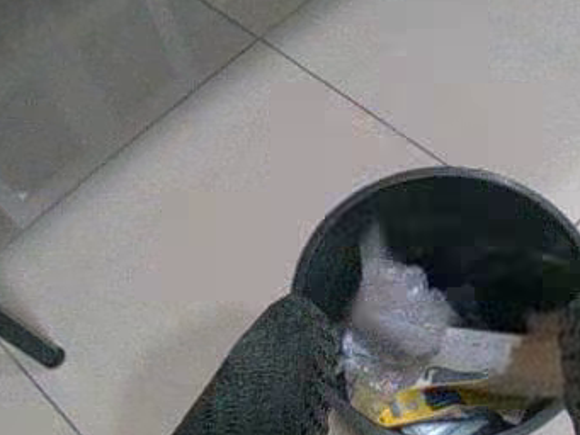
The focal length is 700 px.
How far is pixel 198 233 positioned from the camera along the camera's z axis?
0.88 meters

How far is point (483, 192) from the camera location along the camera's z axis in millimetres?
595

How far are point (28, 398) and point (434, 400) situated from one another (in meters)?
0.45

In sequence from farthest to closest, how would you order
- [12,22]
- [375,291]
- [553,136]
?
1. [12,22]
2. [553,136]
3. [375,291]

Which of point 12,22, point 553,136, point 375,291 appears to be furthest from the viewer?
point 12,22

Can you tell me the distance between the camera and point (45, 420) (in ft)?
2.58

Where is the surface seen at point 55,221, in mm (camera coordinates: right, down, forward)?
(-292, 7, 923)

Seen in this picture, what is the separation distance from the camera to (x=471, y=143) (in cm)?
88.1

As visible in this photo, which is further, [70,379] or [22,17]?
[22,17]

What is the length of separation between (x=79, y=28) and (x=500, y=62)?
613 mm

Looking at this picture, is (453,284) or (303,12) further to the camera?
(303,12)

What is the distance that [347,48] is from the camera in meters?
0.99

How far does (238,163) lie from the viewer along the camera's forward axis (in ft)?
3.02

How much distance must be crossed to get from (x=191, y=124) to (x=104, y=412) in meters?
0.39

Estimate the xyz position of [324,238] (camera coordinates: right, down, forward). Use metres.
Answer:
(0.029, 0.018, 0.579)

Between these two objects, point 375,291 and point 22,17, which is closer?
point 375,291

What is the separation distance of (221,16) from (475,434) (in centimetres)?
70.5

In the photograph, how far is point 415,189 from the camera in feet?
2.00

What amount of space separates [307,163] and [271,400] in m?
0.84

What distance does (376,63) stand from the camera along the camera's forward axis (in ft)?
3.17

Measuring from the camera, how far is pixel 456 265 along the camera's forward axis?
27.56 inches

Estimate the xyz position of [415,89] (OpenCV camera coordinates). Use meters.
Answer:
(0.170, -0.172, 0.935)

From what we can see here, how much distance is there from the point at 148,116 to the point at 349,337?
0.47 metres
